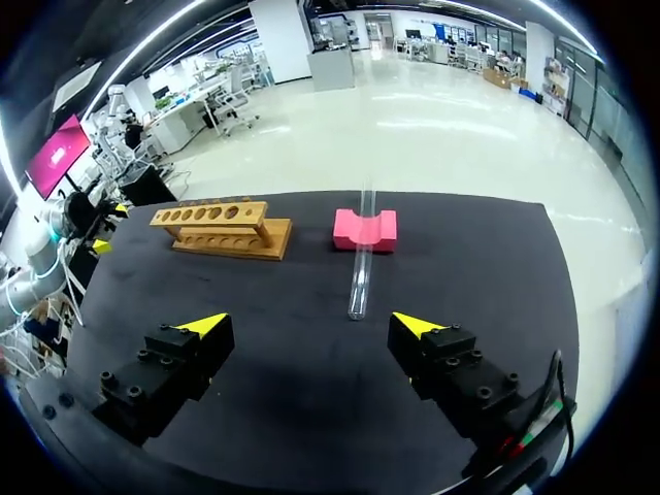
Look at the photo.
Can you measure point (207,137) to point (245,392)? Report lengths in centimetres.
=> 364.3 centimetres
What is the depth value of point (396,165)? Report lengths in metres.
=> 1.603 metres
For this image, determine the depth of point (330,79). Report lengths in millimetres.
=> 2912 millimetres
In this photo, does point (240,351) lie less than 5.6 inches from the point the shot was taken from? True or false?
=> false
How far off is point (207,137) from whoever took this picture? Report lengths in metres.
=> 2.891 metres
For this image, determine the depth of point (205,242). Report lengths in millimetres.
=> 345 millimetres
